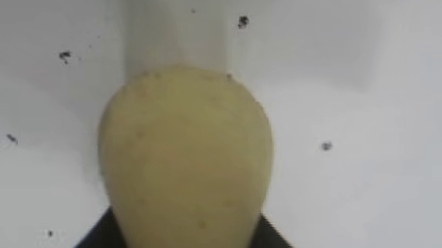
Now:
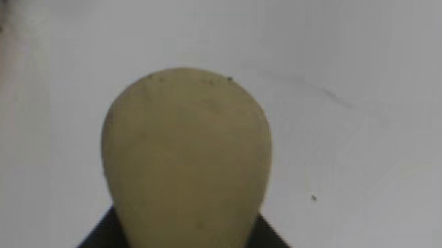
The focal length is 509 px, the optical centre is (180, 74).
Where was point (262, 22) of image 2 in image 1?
out of view
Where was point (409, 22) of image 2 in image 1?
out of view
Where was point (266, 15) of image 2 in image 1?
out of view
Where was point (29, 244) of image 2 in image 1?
out of view
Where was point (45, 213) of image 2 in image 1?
out of view
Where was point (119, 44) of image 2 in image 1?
out of view
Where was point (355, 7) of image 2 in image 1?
out of view
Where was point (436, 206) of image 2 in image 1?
out of view
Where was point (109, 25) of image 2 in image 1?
out of view
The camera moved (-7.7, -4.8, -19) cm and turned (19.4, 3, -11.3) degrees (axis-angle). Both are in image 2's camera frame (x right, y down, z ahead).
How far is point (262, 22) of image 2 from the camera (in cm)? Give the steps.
In image 1: out of view, so can't triangulate
Depth by eye ≈ 33.0 cm
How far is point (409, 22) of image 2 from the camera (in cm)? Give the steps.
In image 1: out of view, so can't triangulate
Depth by eye ≈ 33.4 cm
